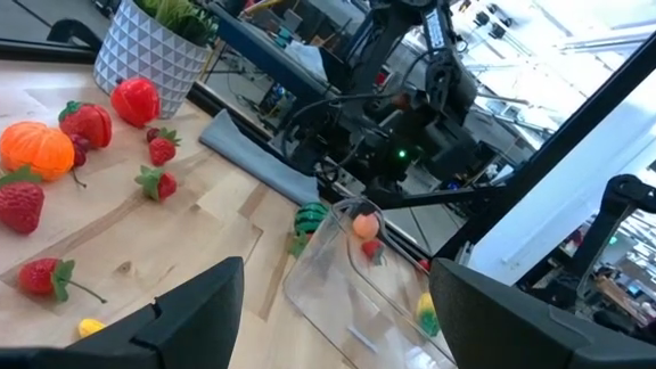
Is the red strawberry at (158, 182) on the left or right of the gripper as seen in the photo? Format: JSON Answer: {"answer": "left"}
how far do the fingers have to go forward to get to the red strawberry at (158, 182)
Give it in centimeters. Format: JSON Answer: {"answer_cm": 21.9}
